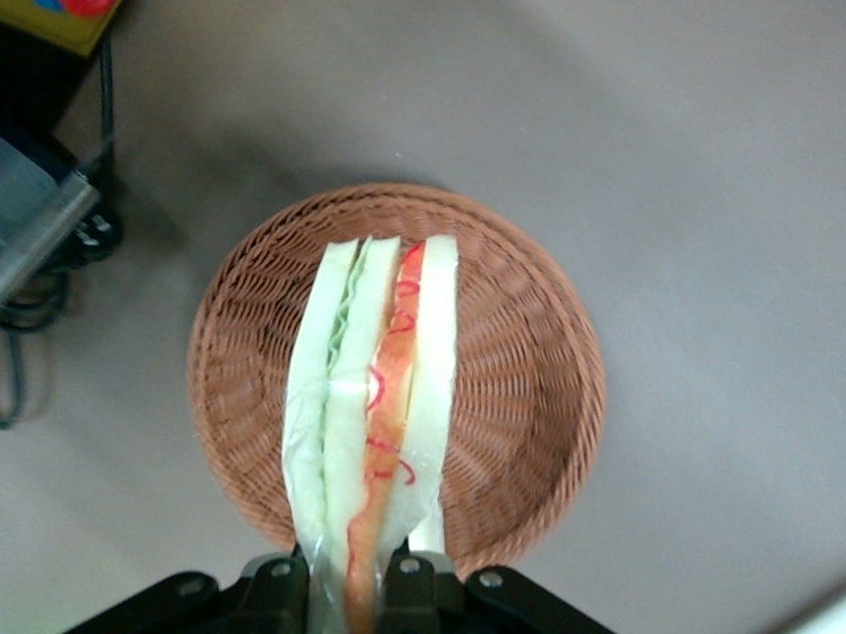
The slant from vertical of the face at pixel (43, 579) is 90°.
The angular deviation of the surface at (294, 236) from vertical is 31°.
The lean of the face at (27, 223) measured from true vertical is 86°.
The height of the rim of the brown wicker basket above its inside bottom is 43 millimetres.
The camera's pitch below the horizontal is 78°.
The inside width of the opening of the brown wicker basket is 264 millimetres.
